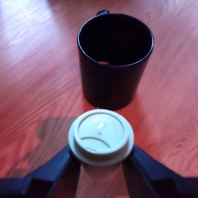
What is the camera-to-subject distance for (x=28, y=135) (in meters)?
0.24

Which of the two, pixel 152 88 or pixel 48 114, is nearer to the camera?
pixel 48 114

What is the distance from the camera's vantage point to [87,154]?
0.09m

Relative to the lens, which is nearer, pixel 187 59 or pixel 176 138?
pixel 176 138

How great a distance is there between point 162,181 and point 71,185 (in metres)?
0.05

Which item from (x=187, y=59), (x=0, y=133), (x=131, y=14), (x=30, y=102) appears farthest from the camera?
(x=131, y=14)

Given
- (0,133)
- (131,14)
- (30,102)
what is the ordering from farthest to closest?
(131,14), (30,102), (0,133)

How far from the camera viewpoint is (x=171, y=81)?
0.966 ft

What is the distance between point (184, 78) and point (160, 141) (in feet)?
0.38

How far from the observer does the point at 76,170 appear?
0.11 metres

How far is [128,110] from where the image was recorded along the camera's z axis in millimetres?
266

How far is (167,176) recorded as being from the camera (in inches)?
3.16

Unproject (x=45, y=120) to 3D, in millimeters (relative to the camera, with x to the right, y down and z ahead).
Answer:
(-74, 29, 254)

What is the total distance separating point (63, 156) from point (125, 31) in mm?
184

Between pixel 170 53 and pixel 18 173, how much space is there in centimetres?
29.1

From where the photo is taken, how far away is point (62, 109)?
26.3 centimetres

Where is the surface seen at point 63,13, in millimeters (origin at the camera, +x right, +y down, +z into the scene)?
(-71, -169, 368)

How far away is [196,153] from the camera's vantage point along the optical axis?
23.9cm

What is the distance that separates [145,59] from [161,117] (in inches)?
4.16

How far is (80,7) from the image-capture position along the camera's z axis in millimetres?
379

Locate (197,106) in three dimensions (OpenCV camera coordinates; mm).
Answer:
(139, 11, 273)

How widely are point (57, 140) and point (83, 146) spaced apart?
0.530ft

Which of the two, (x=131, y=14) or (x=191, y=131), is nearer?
(x=191, y=131)
